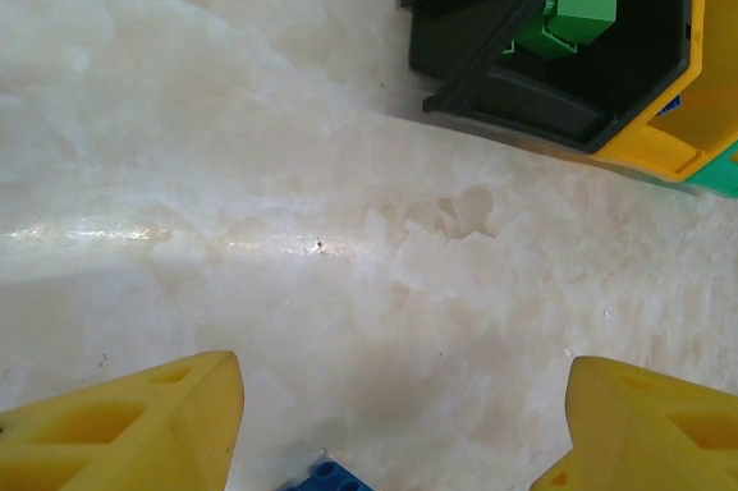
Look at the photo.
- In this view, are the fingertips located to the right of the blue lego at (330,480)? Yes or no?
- yes
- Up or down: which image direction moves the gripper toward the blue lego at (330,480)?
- down
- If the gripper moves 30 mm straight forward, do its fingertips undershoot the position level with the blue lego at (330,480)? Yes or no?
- yes
